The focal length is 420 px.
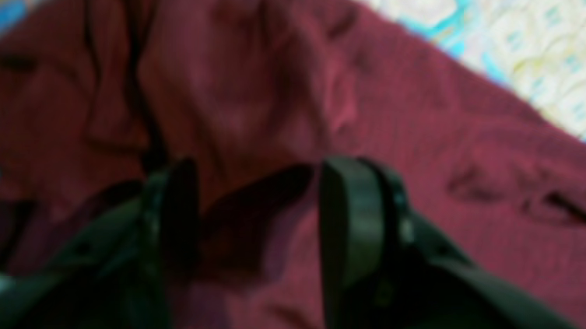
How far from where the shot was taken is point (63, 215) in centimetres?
16.1

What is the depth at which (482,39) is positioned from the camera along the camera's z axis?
23.2 centimetres

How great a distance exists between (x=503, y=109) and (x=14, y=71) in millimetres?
221

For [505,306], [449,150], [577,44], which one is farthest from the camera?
[577,44]

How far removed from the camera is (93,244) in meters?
0.085

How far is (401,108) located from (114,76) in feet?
0.411

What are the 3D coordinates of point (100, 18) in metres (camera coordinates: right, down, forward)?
(-0.071, -0.053, 0.158)

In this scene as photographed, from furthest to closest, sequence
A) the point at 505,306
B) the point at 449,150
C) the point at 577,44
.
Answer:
1. the point at 577,44
2. the point at 449,150
3. the point at 505,306

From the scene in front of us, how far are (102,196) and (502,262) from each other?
18.6 centimetres

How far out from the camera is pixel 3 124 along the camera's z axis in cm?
15.5

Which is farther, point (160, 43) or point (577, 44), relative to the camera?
point (577, 44)

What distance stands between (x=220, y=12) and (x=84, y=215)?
9.4 cm

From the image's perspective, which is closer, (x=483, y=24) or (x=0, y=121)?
(x=0, y=121)

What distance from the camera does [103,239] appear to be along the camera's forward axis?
8.6 centimetres

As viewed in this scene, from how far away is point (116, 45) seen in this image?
0.525ft

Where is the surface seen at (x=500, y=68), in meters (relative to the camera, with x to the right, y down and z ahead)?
(0.109, -0.050, 0.236)

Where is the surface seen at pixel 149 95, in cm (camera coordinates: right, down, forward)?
(-5.4, -2.6, 16.1)

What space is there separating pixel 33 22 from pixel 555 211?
0.800 feet

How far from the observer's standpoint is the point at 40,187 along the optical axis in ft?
0.519

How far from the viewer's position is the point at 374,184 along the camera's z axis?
95mm

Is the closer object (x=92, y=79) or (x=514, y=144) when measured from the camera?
(x=92, y=79)

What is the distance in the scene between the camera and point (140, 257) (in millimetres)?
84

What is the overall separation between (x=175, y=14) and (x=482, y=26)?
0.159 metres
